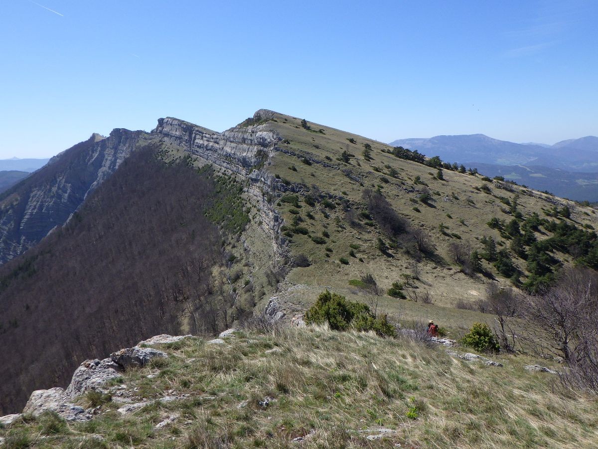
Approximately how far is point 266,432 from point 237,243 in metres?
39.1

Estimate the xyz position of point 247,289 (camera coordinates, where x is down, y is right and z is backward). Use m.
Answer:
(6.23, -4.93, -32.50)

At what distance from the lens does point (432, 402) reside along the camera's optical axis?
6941 mm

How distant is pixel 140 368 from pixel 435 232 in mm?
34895

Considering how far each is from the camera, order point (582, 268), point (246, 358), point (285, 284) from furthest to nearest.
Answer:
point (582, 268)
point (285, 284)
point (246, 358)

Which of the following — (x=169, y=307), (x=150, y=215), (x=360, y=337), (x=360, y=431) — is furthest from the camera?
(x=150, y=215)

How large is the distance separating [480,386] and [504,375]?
106 inches

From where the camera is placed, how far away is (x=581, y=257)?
108 ft

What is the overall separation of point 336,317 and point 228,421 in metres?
9.04

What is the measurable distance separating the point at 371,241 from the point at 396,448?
2911 centimetres

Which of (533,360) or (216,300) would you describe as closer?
(533,360)

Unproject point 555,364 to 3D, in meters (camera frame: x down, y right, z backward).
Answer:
(5.03, 9.25, -12.12)

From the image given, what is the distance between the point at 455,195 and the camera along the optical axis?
47.1 meters

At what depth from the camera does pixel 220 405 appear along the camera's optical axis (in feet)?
22.2

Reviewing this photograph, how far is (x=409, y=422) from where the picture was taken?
6195 millimetres

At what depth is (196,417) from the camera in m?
6.30

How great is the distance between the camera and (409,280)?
27812mm

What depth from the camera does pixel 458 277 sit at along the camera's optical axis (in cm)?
3003

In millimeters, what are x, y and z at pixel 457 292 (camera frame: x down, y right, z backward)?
(5442, 12699, -26938)

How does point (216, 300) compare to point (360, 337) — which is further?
point (216, 300)

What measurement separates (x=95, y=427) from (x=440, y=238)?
35973 mm

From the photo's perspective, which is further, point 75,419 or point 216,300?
point 216,300

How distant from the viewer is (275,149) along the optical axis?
51094 millimetres
